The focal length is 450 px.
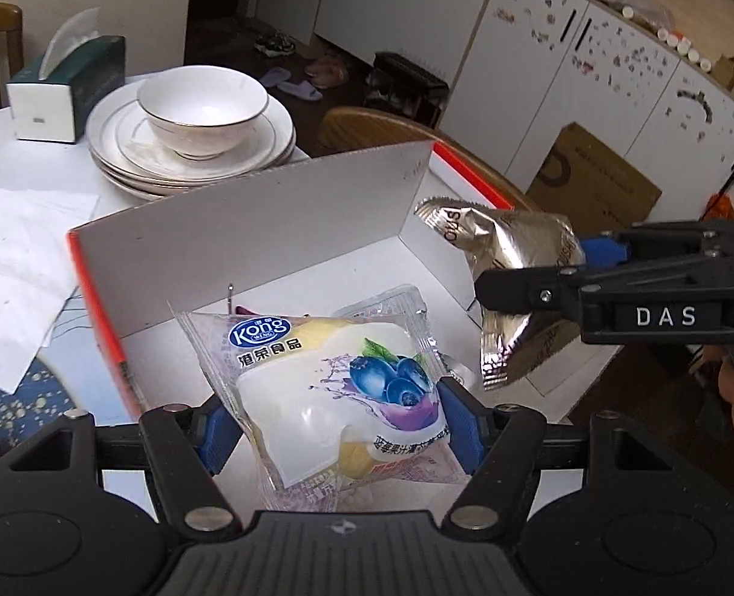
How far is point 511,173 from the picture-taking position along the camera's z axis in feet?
6.106

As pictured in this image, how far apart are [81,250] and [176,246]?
6.3 centimetres

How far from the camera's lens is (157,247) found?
0.245 metres

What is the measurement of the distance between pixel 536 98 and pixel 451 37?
0.482 metres

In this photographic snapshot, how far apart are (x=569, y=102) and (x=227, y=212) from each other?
5.594 ft

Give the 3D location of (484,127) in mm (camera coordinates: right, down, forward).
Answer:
(526, -746, 1858)

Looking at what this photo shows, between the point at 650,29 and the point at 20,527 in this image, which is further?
the point at 650,29

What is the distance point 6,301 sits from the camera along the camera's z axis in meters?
0.260

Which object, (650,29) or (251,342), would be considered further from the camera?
(650,29)

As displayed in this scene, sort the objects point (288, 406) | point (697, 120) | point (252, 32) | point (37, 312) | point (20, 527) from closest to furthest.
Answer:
point (20, 527), point (288, 406), point (37, 312), point (697, 120), point (252, 32)

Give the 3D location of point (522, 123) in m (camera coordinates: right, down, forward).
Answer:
(0.659, -0.719, 1.721)

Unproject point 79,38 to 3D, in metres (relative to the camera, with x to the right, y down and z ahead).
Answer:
(-0.321, -0.290, 0.372)

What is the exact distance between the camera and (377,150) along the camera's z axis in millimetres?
315

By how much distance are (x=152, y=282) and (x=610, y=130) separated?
1732mm

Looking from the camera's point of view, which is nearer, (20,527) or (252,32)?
(20,527)

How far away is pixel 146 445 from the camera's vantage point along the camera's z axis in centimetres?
8.0

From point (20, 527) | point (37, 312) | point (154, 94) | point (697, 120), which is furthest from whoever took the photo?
point (697, 120)

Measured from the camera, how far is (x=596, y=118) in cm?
148.8

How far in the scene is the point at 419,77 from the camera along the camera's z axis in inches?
72.99

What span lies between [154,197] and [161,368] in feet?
0.469

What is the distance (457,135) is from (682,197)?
1.055m

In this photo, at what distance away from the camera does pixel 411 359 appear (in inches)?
5.37

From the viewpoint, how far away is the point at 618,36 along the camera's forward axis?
1.278m
